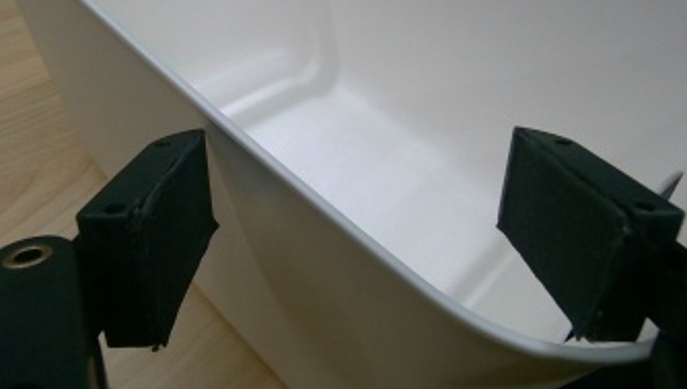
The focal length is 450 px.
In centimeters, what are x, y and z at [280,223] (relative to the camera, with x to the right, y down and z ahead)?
(-1.5, 0.7, 10.3)

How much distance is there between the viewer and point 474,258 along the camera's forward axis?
9.85 inches

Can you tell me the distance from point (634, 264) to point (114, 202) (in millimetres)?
86

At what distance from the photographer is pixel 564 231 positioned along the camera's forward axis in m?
0.087

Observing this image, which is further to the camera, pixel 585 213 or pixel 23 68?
pixel 23 68

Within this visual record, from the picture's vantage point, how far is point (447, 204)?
0.269 meters

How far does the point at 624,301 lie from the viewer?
0.077 m

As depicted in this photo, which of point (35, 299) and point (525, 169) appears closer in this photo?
point (35, 299)

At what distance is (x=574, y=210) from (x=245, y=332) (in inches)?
6.07

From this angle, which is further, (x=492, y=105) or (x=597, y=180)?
(x=492, y=105)

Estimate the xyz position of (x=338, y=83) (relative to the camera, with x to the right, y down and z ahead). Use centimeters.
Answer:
(-0.4, -8.0, 31.6)

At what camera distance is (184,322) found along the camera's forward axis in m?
0.210

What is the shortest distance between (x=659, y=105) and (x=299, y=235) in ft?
0.667

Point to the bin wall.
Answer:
(328, 280)

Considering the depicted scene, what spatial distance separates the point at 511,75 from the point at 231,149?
20.7 cm

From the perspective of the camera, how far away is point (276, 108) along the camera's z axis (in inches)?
11.72

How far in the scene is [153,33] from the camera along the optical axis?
0.253 metres

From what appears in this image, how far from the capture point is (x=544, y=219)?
0.093 metres
